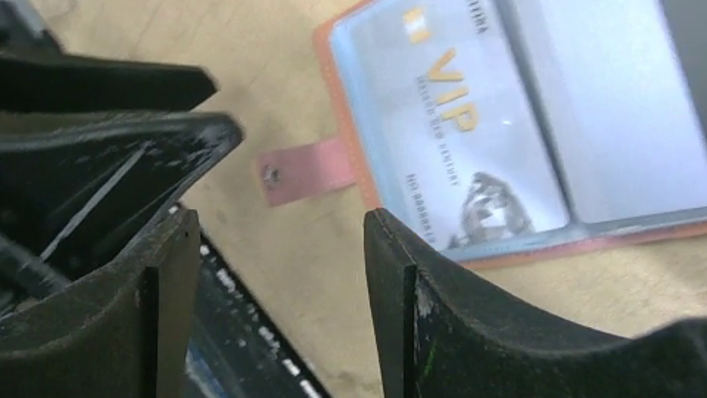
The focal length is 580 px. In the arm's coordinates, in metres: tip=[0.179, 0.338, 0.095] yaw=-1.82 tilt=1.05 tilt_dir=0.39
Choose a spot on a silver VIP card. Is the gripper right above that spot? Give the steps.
Silver VIP card: pixel (451, 121)
Spot straight below the gripper: (437, 184)
Gap right in the image ≈ 0.005 m
Gap up in the image ≈ 0.022 m
Image right, in the arm's axes = (cos(yaw), sin(yaw)) = (cos(-1.82), sin(-1.82)) = (-0.247, -0.969)
Image up, in the arm's axes = (-sin(yaw), cos(yaw)) = (0.969, -0.247)
Move = gap right × image right + gap up × image up = 0.005 × (-0.247, -0.969) + 0.022 × (0.969, -0.247) = (0.020, -0.010) m
New position = tip + move = (0.179, 0.338) + (0.020, -0.010) = (0.199, 0.328) m
Distance to move = √(0.020² + (-0.010)²) = 0.022 m
Lined up (within 0.02 m)? 0.022 ≥ 0.02, so no
